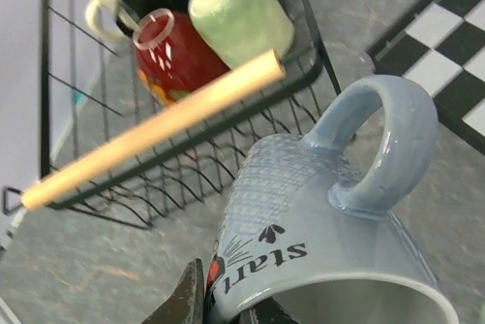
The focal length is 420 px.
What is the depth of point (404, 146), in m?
0.095
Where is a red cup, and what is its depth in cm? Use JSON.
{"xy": [168, 50], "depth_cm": 46.7}
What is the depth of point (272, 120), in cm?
47.0
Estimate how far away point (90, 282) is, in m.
0.578
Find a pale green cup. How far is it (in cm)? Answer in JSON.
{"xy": [241, 19], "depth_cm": 41.9}
